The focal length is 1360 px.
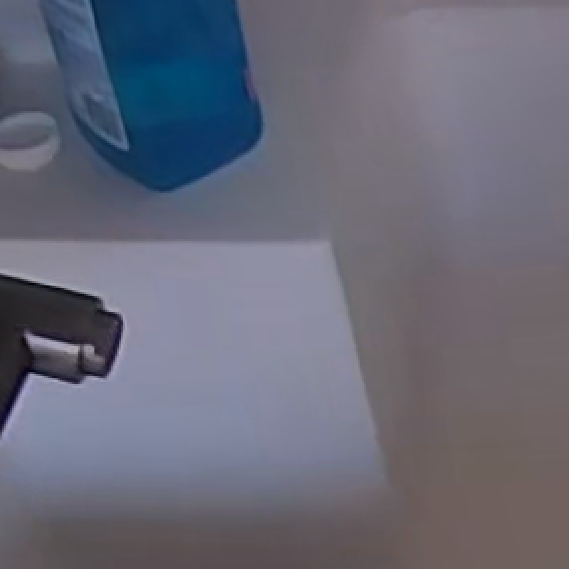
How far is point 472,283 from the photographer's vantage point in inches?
32.65

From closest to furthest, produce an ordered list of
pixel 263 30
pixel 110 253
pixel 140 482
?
pixel 110 253 < pixel 140 482 < pixel 263 30

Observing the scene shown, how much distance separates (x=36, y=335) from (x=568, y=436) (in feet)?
1.445

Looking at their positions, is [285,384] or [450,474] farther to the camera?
[450,474]

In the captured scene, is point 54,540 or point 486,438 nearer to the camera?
point 54,540

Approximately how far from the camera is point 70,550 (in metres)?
0.709

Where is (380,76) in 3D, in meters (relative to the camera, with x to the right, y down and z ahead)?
(0.056, -0.121, 0.792)

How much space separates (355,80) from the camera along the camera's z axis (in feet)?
2.605

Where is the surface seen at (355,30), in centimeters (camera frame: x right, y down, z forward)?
(4.0, -14.6, 78.0)

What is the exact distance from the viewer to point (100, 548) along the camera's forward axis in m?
0.711

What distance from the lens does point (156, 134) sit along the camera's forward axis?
62.8 centimetres

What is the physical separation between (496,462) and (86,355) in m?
0.411

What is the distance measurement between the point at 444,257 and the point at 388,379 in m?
0.082

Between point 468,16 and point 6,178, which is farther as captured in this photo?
point 468,16

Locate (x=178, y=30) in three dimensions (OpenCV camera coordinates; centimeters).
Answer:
(-4.7, -11.3, 61.5)

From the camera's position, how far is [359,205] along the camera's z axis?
2.689ft

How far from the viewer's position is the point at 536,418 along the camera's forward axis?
838 millimetres

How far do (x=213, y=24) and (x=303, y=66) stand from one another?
0.568 ft

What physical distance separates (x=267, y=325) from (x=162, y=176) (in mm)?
83

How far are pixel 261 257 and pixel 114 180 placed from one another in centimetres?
8.3

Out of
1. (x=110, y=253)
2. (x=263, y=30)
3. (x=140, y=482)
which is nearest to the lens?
(x=110, y=253)

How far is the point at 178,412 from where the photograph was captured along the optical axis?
657 millimetres

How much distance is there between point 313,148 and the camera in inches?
31.68
